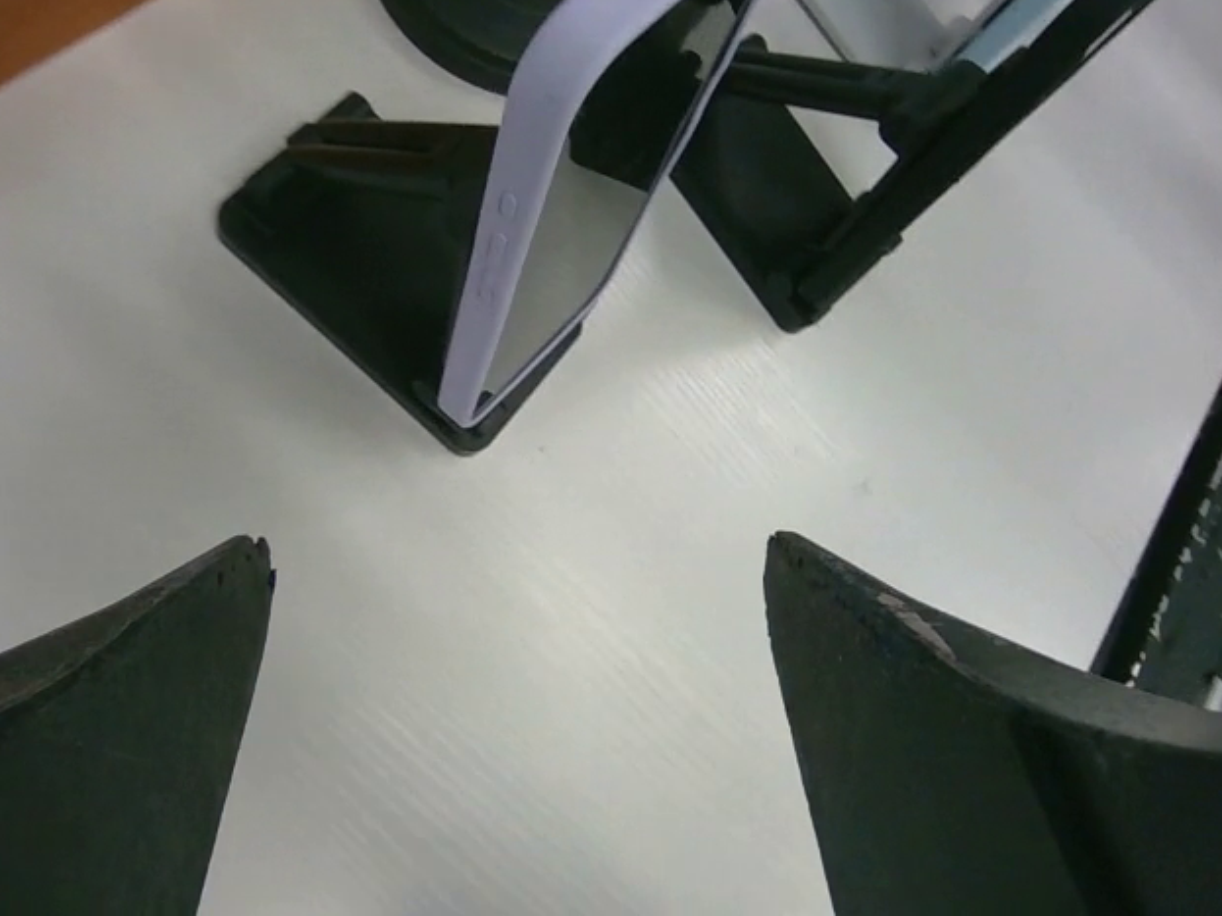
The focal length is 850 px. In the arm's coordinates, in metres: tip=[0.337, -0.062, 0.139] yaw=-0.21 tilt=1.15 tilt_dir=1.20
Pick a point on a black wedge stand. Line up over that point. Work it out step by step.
Black wedge stand: at (348, 220)
Spot straight below the gripper: (389, 598)
Error right in the picture ≈ -0.019 m
Error up in the picture ≈ 0.122 m
Picture right, in the arm's axes = (cos(yaw), sin(yaw)) = (cos(-0.21), sin(-0.21)) = (0.978, -0.208)
Picture up, in the arm's axes = (-sin(yaw), cos(yaw)) = (0.208, 0.978)
Move = error right × picture right + error up × picture up = -0.019 × (0.978, -0.208) + 0.122 × (0.208, 0.978) = (0.007, 0.123) m
Goal = tip + move = (0.337, -0.062) + (0.007, 0.123) = (0.344, 0.061) m
Distance to move = √(0.007² + 0.123²) = 0.123 m
Lined up already (within 0.02 m)? 0.123 ≥ 0.02, so no
